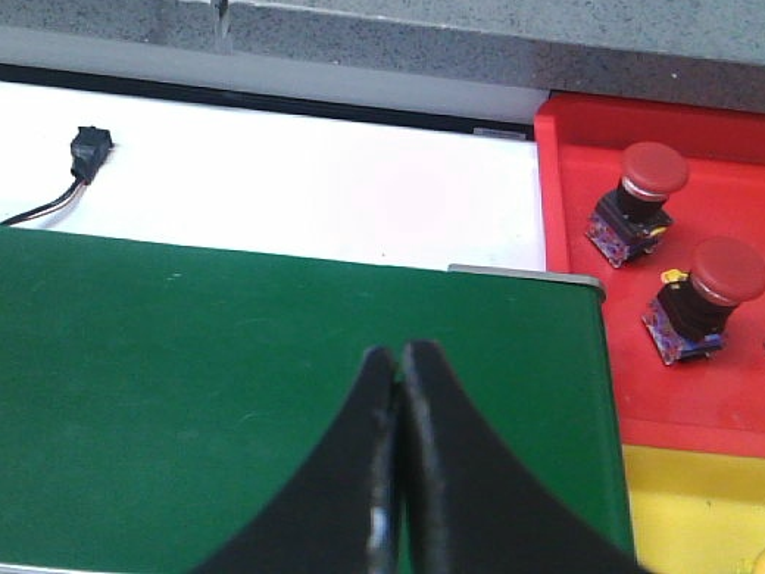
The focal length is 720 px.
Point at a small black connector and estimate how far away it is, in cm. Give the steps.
Pixel: (93, 143)
Endpoints: (75, 177), (99, 129)
Size in the image = √((99 − 75)² + (177 − 129)²) = 54 px
Actual size ≈ 3.7 cm
Depth = focal length × actual size ÷ size in the image = 720 × 3.7 ÷ 54 = 49.3 cm
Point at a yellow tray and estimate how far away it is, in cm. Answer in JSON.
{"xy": [708, 511], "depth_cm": 35.7}
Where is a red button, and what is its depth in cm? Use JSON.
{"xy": [727, 273], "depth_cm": 36.0}
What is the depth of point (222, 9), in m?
0.463
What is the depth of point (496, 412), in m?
0.313
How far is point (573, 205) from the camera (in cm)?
48.5
